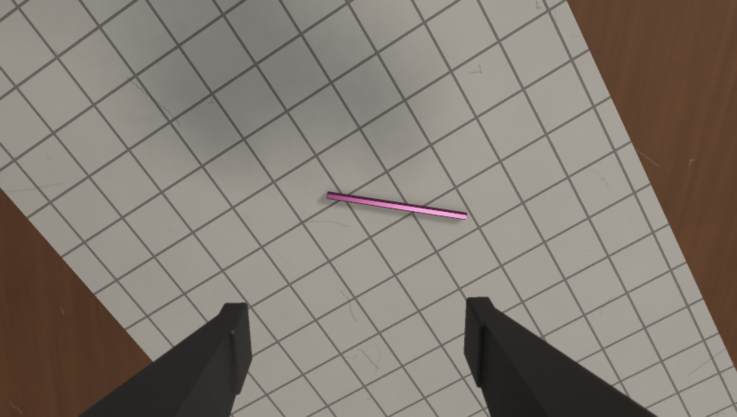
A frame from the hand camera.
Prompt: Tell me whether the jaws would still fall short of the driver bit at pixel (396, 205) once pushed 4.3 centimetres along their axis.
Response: Yes.

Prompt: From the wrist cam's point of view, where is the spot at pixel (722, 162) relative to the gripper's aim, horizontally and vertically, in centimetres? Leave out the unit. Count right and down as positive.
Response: (+17.4, -3.1)

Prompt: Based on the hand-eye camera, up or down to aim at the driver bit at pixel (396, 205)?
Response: up

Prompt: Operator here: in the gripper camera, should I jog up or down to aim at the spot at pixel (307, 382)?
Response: down

